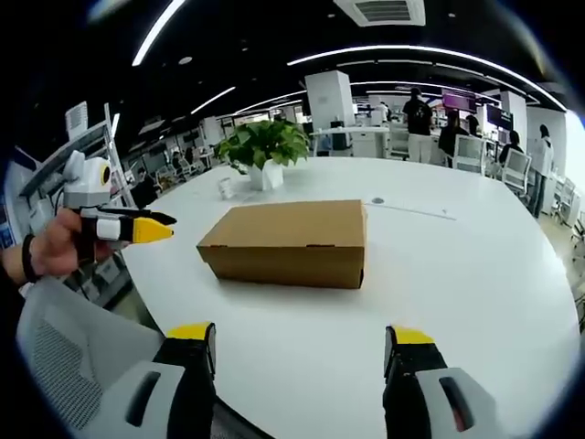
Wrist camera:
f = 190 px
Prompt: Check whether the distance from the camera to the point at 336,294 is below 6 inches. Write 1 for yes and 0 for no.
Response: 0

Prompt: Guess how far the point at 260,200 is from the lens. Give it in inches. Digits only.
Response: 27.5

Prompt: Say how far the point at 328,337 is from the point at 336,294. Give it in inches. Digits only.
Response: 3.1

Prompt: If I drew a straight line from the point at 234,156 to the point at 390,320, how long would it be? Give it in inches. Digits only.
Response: 28.1

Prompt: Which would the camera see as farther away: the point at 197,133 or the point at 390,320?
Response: point at 197,133

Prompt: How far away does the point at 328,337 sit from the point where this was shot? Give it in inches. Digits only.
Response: 9.4

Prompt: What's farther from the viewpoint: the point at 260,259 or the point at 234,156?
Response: point at 234,156

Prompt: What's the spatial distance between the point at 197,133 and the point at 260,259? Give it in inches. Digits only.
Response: 265.0

